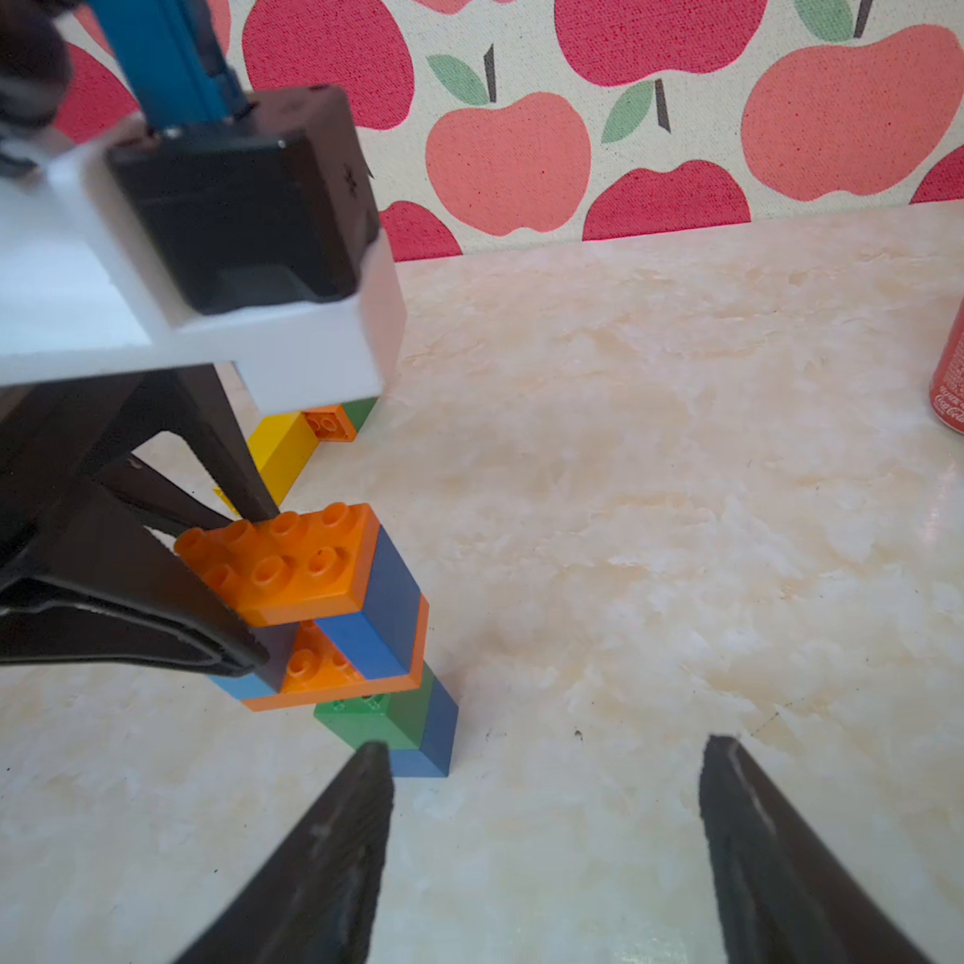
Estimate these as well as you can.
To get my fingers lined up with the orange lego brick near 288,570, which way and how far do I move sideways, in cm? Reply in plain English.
The left/right displacement of the orange lego brick near 288,570 relative to the tool tip is 7.4 centimetres left.

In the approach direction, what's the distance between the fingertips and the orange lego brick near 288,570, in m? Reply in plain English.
The approach depth from the fingertips to the orange lego brick near 288,570 is about 0.063 metres.

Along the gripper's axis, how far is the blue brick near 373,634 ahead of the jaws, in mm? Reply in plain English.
The gripper's remaining advance to be level with the blue brick near 373,634 is 63 millimetres.

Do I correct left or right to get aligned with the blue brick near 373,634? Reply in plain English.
Aligning the TCP with the blue brick near 373,634 requires a shift to the left.

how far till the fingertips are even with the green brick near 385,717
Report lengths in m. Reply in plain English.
In the pointing direction, the distance still to close between the jaws and the green brick near 385,717 is 0.089 metres.

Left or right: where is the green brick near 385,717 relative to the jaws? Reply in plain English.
To grasp the green brick near 385,717, the jaws have to slide left.

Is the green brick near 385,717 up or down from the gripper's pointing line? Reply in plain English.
To aim directly at the green brick near 385,717, the end effector must shift, in its own frame, down.

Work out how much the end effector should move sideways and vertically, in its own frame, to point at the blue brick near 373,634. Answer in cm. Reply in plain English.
To center the blue brick near 373,634 on the tool axis, the gripper moves 5.2 centimetres left and 2.8 centimetres down.

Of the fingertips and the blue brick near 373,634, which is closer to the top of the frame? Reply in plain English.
The blue brick near 373,634 is closer to the top edge than the fingertips.

